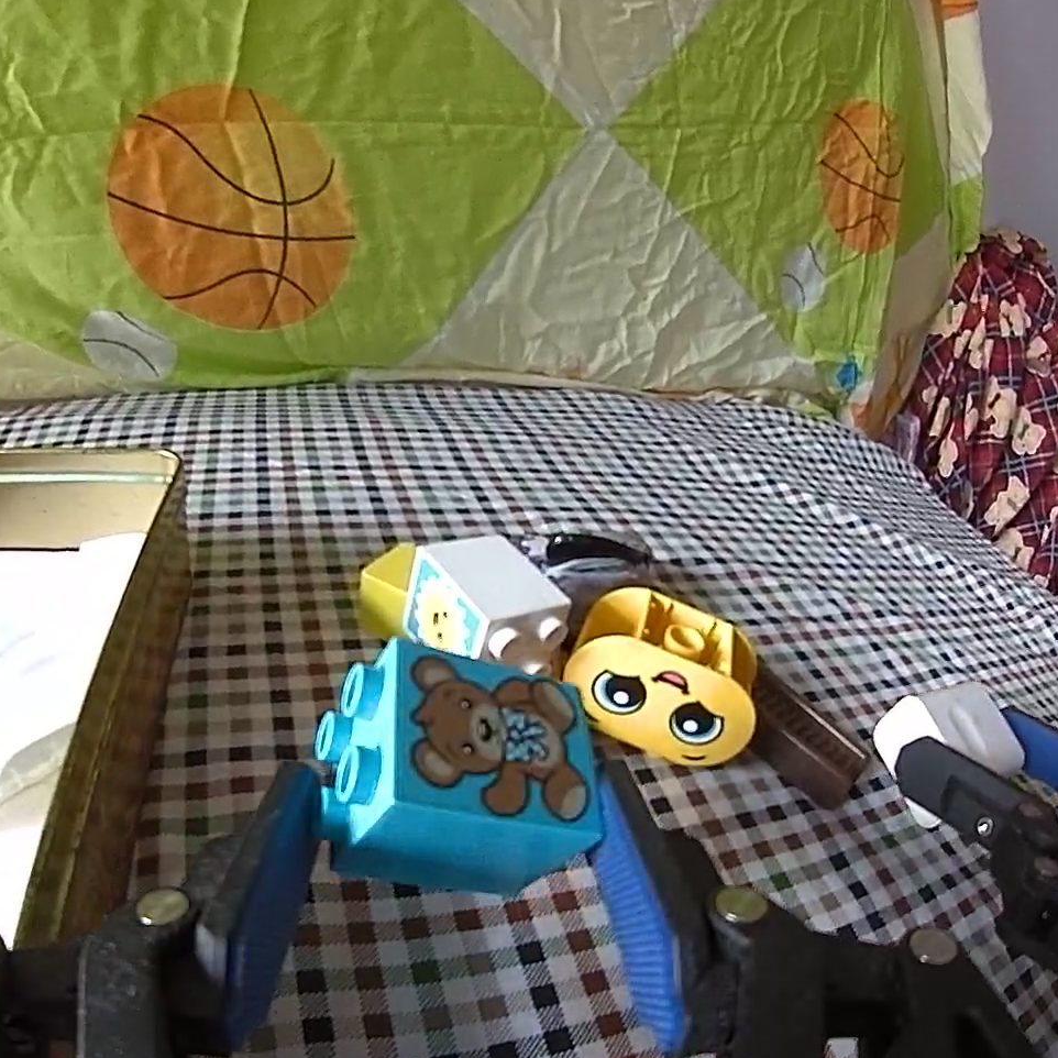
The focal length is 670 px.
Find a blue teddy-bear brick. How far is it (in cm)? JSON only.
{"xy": [471, 779], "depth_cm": 9.9}
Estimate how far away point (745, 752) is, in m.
0.216
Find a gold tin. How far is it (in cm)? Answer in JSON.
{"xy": [151, 563], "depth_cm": 18.6}
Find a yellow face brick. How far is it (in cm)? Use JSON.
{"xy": [662, 696], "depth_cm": 19.3}
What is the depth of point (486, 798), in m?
0.098
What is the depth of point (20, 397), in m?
0.371
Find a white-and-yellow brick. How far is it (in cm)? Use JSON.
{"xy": [471, 593], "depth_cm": 18.4}
